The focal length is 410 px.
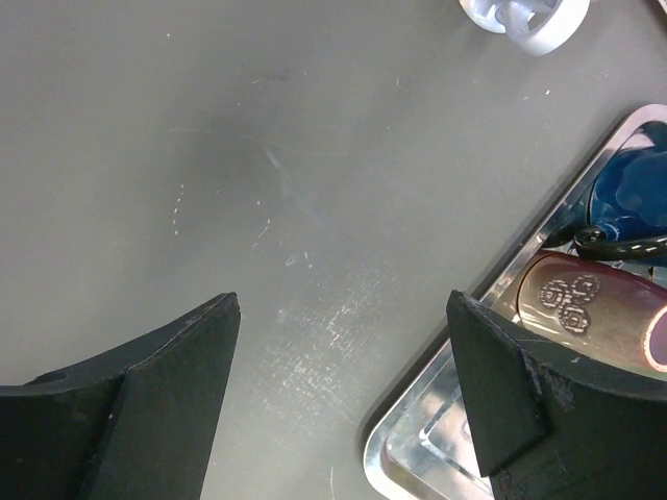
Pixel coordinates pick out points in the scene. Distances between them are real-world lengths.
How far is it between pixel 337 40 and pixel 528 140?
0.482 ft

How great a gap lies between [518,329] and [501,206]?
194 millimetres

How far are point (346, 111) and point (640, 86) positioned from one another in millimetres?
229

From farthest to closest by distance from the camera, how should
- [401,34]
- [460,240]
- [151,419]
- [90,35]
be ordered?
[460,240] → [401,34] → [90,35] → [151,419]

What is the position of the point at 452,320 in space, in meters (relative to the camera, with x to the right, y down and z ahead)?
(0.040, 0.024, 0.142)

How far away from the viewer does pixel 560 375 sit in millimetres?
74

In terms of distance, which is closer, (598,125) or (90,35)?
(90,35)

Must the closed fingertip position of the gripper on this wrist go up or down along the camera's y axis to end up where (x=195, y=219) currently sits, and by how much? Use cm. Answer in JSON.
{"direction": "up", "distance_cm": 3.7}

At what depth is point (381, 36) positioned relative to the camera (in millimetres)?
242

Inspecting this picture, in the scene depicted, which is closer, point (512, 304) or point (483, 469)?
point (483, 469)

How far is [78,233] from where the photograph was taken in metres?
0.216

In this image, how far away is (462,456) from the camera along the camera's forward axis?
1.004 feet

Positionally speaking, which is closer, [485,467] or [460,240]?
[485,467]

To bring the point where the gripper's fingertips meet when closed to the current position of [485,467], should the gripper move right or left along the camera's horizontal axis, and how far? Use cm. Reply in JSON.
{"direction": "right", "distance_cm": 3.9}

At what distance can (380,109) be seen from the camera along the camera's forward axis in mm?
248

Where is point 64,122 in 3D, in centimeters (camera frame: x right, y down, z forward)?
(-14.1, -6.6, 20.6)

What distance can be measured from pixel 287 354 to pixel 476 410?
15.9 centimetres

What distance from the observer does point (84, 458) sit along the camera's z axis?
64 millimetres

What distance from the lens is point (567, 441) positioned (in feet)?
0.226

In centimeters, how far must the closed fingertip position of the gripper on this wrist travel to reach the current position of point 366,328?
12.5

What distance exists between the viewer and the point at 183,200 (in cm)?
22.7

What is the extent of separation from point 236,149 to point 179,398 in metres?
0.163

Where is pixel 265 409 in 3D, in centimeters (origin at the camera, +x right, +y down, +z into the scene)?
(-4.7, 10.2, 25.9)

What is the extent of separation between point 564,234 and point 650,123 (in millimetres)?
103

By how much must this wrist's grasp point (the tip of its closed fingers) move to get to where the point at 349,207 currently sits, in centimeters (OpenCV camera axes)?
(0.6, -4.6, 10.3)

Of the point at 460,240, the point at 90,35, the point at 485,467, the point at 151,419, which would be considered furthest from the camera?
the point at 460,240

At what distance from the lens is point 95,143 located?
21.1 cm
